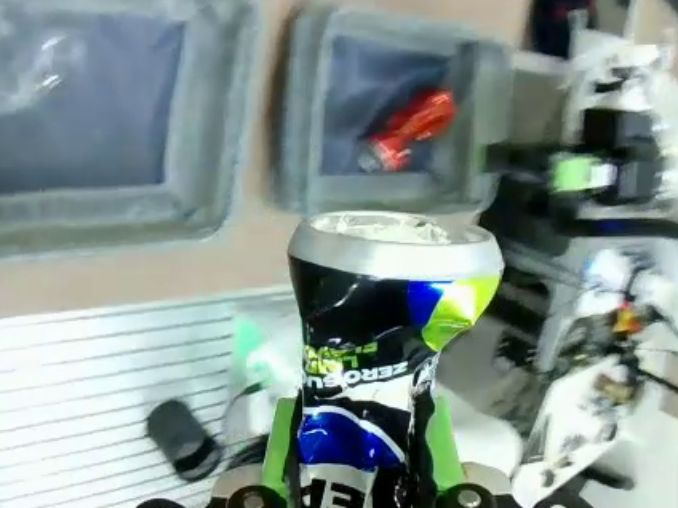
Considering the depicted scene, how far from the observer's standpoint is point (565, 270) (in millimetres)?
1700

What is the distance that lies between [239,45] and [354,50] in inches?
7.15

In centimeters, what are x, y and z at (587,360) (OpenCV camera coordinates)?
(87.7, 36.6, 189.2)

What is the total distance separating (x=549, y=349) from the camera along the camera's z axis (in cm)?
175.1

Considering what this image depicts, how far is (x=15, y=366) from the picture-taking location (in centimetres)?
64.3

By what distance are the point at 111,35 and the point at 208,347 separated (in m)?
0.505

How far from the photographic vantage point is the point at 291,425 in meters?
0.129

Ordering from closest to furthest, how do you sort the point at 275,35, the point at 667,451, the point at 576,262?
the point at 275,35 → the point at 576,262 → the point at 667,451

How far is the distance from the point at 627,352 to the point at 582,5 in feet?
4.889

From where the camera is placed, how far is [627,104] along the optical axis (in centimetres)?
47.8

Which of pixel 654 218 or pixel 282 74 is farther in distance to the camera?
pixel 282 74

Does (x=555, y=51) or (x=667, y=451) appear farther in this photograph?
(x=667, y=451)

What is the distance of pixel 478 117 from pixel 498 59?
0.257ft

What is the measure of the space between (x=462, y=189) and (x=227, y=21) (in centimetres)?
39.3

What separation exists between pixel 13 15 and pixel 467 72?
0.528m

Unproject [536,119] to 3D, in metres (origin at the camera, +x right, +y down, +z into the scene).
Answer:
(0.899, -0.622, 2.499)

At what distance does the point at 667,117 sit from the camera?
5.778ft

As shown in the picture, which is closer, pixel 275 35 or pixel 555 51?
pixel 275 35

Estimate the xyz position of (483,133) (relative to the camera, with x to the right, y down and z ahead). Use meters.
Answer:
(0.184, -0.155, 0.715)

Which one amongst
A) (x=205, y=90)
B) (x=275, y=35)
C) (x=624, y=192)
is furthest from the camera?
(x=275, y=35)

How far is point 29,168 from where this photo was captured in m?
0.453

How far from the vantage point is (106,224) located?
505mm

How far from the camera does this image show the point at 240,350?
873 millimetres
